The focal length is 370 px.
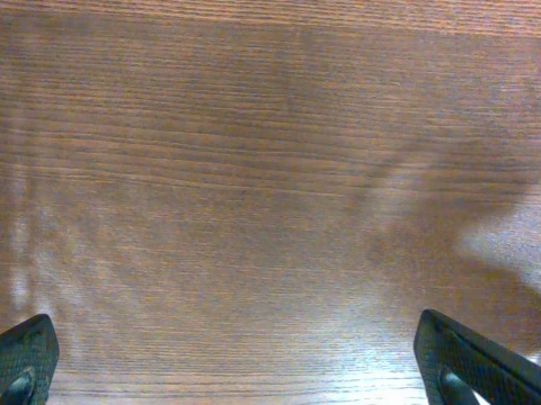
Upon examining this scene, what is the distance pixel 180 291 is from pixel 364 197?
5.58 inches

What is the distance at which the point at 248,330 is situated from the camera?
26.1 centimetres

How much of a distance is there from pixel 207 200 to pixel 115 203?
0.204 feet

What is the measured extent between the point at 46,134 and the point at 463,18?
27.4 cm

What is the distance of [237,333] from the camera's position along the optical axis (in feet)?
0.86

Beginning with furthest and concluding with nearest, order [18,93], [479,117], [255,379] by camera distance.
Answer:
[255,379] > [479,117] > [18,93]

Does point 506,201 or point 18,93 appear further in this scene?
point 506,201

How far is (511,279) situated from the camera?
27.0 centimetres

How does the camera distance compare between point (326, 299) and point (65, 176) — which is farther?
point (326, 299)

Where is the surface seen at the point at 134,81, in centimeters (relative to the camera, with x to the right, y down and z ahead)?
(-8.6, -7.7, 22.5)

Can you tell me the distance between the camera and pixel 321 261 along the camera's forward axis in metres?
0.26

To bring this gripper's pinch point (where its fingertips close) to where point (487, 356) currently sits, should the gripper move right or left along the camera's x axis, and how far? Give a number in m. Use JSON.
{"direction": "right", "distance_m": 0.051}

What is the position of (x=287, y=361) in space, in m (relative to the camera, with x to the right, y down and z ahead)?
(0.012, 0.117, 0.268)

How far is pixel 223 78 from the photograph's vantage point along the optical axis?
9.03 inches

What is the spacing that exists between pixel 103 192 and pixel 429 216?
0.22m

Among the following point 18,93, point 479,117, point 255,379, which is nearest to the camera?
point 18,93

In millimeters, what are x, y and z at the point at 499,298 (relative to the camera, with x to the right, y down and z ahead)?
(162, 68, 272)

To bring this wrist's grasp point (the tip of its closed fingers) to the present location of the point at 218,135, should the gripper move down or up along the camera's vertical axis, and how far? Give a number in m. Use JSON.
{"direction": "up", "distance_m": 0.077}

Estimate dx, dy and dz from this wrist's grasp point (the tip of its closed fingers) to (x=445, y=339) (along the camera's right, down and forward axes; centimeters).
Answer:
(4.9, -0.3, -0.9)

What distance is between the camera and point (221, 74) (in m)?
0.23

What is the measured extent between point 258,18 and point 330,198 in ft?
0.40

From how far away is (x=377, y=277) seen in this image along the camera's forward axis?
0.26 meters

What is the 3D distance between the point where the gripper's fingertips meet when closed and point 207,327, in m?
0.18

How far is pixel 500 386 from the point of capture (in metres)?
0.07

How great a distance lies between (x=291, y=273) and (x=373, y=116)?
0.12 metres

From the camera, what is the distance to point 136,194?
23.8 centimetres
